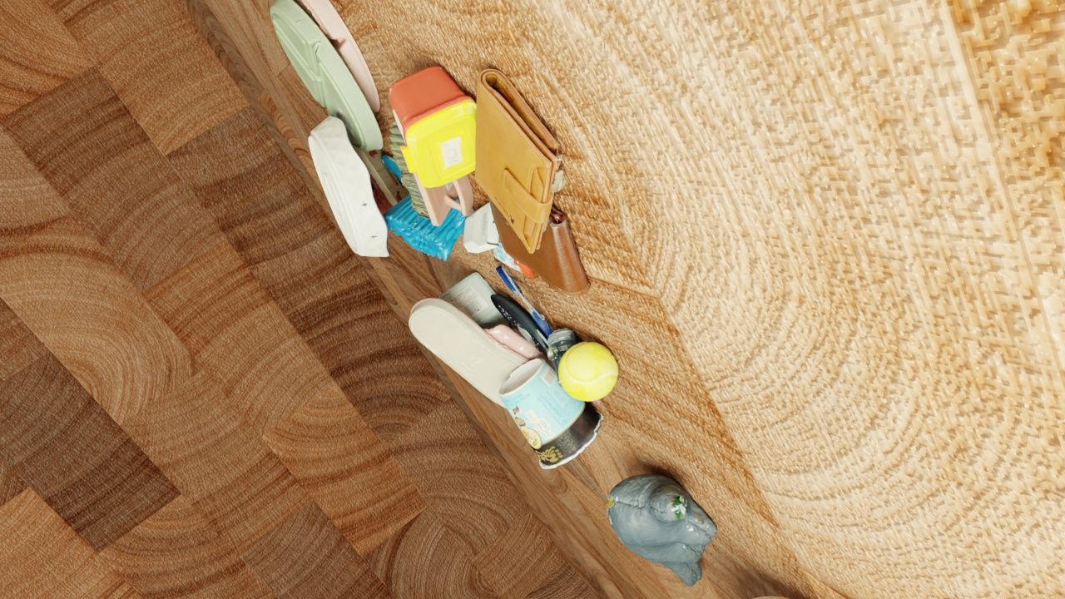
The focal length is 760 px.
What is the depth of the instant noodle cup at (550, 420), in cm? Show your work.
Edges: (520, 365), (577, 456)
Real size parallel to the image plane ≈ 14.6 cm
Size in pixels = √((577 - 520)² + (456 - 365)²) = 107 px
Depth = focal length × real size / size in pixels = 760 × 14.6 / 107 = 103.7 cm
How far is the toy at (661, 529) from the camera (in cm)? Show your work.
Edges: (611, 489), (705, 547)
Real size parallel to the image plane ≈ 14.1 cm
Size in pixels = √((705 - 611)² + (547 - 489)²) = 110 px
Depth = focal length × real size / size in pixels = 760 × 14.1 / 110 = 97.4 cm
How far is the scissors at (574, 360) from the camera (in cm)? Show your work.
Edges: (573, 330), (573, 397)
Real size parallel to the image plane ≈ 8.7 cm
Size in pixels = 397 - 330 = 67 px
Depth = focal length × real size / size in pixels = 760 × 8.7 / 67 = 98.7 cm
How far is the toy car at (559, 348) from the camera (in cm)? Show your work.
Edges: (573, 330), (549, 360)
Real size parallel to the image plane ≈ 4.7 cm
Size in pixels = √((573 - 549)² + (360 - 330)²) = 38 px
Depth = focal length × real size / size in pixels = 760 × 4.7 / 38 = 94.0 cm
